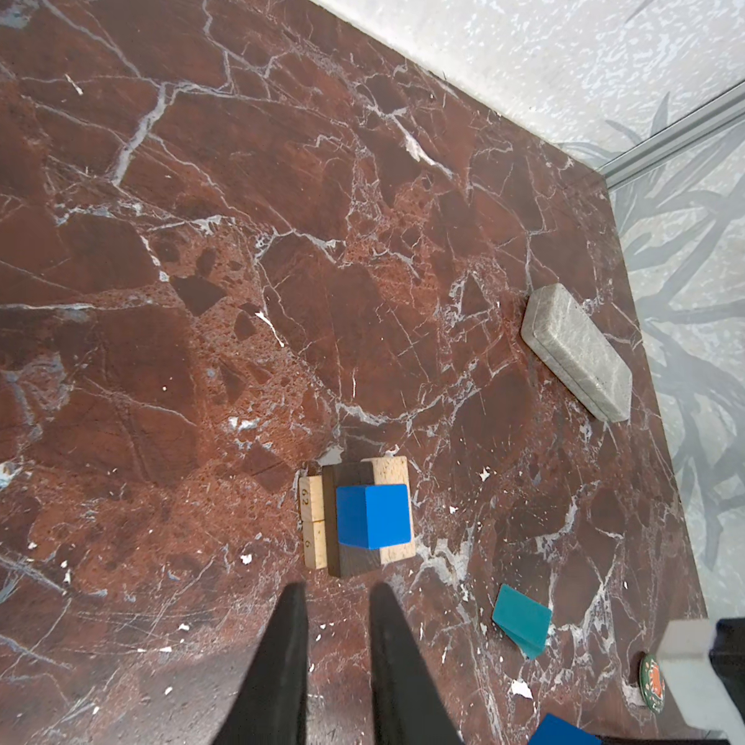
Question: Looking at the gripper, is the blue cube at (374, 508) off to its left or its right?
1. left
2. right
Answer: 2.

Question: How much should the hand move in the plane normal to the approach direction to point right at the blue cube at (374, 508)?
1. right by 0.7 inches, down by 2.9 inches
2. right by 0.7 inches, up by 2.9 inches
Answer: 1.

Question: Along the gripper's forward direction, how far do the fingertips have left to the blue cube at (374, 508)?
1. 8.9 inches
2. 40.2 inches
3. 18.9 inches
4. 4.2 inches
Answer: 4.

